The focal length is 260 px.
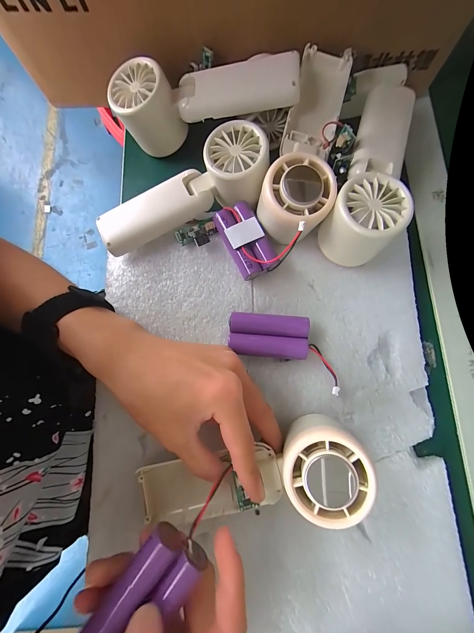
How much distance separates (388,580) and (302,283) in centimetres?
23.7

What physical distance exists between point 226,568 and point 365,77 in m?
0.396

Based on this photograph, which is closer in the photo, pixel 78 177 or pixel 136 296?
pixel 136 296

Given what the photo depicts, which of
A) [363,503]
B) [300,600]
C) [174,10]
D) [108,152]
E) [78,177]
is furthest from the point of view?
[108,152]

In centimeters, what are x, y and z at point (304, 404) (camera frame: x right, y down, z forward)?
(5.7, 7.4, 22.0)

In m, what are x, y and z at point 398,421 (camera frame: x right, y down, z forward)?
(0.133, 0.086, 0.213)

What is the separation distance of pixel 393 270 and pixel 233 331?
0.513ft

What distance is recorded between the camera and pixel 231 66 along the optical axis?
22.2 cm

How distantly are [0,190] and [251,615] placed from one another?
155.9 cm

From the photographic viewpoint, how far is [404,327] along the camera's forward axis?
23.0cm

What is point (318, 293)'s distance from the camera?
0.237 metres

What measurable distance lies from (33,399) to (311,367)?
0.230 metres

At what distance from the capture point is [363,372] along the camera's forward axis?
0.224 meters

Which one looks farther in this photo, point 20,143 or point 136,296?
point 20,143

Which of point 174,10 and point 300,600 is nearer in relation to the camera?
point 300,600

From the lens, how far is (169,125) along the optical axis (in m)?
0.244

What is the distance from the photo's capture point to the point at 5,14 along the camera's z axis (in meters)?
0.208

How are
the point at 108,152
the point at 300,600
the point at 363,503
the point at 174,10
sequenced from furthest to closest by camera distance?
1. the point at 108,152
2. the point at 174,10
3. the point at 300,600
4. the point at 363,503

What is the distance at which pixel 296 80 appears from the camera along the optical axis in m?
0.207

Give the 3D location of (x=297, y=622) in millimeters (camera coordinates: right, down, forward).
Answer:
(44, 220, 187)

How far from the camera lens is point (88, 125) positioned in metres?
1.155

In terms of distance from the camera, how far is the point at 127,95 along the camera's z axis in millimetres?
227

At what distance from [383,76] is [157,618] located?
432 millimetres
